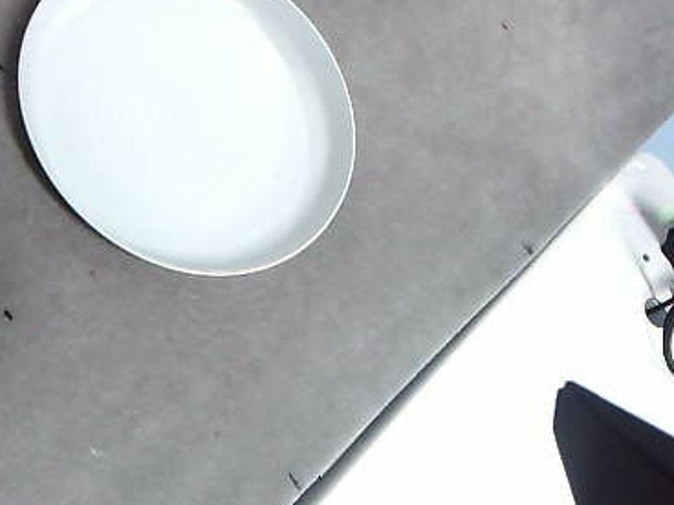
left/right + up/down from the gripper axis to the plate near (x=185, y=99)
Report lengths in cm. left 3.6 centimeters and down 3.0 centimeters
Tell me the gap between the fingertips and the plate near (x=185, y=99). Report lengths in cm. 33.8 centimeters
